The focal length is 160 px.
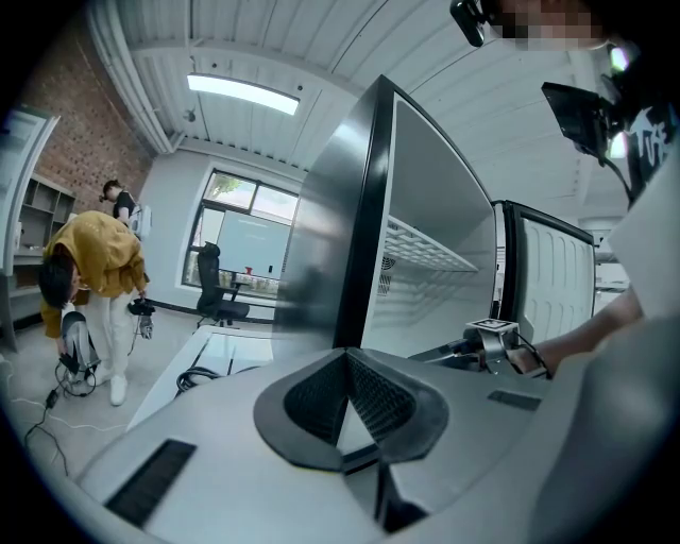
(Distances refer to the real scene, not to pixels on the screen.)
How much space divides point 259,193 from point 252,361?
327.0 cm

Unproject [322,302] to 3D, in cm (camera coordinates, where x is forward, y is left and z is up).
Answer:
(13.5, 1.6, -2.7)

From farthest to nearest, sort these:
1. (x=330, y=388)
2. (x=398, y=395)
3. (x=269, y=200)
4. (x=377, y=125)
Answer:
1. (x=269, y=200)
2. (x=377, y=125)
3. (x=330, y=388)
4. (x=398, y=395)

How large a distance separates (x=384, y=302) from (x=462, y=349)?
0.23 m

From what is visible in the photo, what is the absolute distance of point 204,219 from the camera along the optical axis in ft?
7.51

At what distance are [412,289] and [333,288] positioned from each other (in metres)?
0.39

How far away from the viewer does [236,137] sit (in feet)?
6.09

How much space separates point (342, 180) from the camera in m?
0.14

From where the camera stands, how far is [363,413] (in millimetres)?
81

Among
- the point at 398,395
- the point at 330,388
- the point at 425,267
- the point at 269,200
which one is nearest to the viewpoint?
the point at 398,395

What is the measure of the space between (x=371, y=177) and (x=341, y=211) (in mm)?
38

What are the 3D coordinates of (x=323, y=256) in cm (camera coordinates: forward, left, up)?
(14.5, 1.6, 1.3)

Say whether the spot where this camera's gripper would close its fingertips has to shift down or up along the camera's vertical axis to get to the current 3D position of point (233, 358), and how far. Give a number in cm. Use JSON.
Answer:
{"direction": "down", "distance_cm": 15.2}

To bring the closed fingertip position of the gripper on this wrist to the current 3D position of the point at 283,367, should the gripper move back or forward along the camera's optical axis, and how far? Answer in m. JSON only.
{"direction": "back", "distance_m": 0.031}

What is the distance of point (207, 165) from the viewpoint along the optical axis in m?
2.04

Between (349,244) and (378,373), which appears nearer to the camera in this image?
(378,373)

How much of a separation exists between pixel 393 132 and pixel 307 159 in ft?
9.63

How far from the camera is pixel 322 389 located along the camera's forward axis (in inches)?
3.09

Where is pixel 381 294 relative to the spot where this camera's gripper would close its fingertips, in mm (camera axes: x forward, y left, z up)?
(284, -94, -7)

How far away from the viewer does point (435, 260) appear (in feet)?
1.05

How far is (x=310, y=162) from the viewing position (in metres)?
2.44

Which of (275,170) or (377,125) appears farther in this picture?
(275,170)

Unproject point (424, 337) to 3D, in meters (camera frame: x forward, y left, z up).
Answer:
(0.418, -0.242, -0.195)

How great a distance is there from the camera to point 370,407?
77 millimetres

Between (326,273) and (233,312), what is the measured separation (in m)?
2.00

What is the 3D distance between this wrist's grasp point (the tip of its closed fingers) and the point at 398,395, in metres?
0.05

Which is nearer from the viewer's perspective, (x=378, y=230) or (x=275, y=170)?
(x=378, y=230)
